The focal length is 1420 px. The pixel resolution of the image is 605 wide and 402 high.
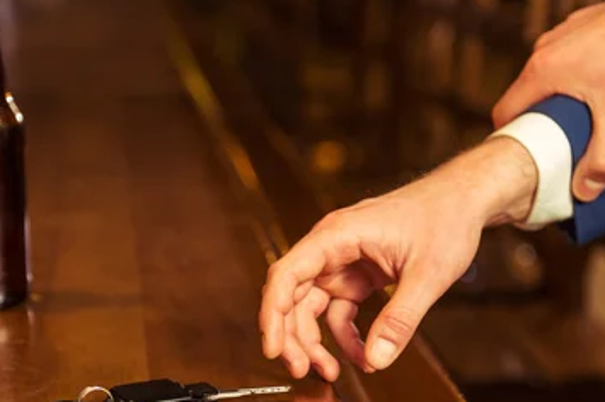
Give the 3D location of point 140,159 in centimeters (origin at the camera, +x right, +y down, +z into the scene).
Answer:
(-25, -6, 217)

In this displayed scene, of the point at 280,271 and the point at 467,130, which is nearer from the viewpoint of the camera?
the point at 280,271

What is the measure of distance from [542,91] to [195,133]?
1.07 meters

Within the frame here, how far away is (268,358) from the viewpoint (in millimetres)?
1187

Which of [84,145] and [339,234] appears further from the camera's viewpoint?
[84,145]

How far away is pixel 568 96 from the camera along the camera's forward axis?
1418mm

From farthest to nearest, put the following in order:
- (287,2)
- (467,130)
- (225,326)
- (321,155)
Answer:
(287,2) → (321,155) → (467,130) → (225,326)

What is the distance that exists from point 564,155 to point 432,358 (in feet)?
0.86

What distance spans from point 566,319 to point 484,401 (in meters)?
0.40

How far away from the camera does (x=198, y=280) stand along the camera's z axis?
57.3 inches

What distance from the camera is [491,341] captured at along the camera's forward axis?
8.94 feet

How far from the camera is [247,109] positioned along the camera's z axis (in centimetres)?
271

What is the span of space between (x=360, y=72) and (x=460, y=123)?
4.92 ft

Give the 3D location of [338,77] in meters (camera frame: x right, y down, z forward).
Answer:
(0.15, -0.53, 6.15)

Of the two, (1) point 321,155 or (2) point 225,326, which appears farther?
(1) point 321,155

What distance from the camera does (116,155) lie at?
2202mm

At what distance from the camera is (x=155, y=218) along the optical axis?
1.75 meters

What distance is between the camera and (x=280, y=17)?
7.23 m

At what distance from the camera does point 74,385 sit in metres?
1.11

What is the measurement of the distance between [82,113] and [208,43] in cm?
143

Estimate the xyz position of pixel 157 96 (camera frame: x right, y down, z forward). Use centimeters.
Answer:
(-30, -22, 290)

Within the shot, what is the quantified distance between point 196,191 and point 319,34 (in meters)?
4.16

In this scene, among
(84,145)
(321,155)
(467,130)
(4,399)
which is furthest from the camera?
(321,155)
